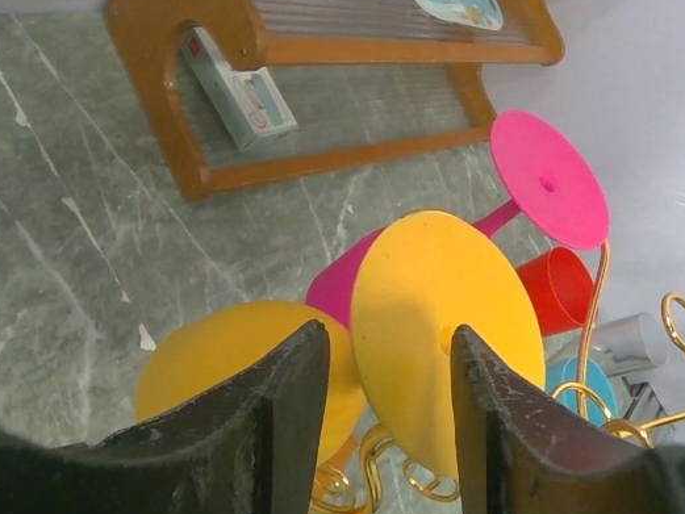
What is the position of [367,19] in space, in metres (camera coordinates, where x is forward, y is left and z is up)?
(0.506, -0.023, 0.211)

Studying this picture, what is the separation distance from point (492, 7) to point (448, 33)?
0.389 ft

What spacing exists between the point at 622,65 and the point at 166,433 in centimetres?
81.2

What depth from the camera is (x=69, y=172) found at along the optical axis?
46.6 centimetres

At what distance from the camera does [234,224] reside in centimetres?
53.6

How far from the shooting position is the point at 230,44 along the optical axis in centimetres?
41.6

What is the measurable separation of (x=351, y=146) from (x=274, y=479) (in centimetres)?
59.1

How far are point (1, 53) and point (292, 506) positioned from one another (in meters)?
0.488

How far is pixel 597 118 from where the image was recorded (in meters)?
0.774

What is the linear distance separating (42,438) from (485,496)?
39.5 centimetres

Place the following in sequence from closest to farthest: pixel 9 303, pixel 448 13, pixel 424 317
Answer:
pixel 424 317 < pixel 9 303 < pixel 448 13

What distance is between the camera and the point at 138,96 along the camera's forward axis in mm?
522

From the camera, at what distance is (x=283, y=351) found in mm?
117

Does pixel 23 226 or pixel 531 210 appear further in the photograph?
pixel 23 226

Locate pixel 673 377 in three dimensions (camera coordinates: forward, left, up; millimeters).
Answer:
(833, -521, -191)

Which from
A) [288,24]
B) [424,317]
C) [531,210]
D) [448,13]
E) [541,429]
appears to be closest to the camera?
[541,429]

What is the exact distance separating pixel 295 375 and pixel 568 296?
0.523 m

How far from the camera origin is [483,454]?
8.2 cm

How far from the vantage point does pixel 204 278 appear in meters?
0.500

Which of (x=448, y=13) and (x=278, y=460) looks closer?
(x=278, y=460)

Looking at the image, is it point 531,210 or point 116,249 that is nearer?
point 531,210

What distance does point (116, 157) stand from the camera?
49.3 cm

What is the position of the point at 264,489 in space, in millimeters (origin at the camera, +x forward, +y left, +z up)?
(86, 11, -35)
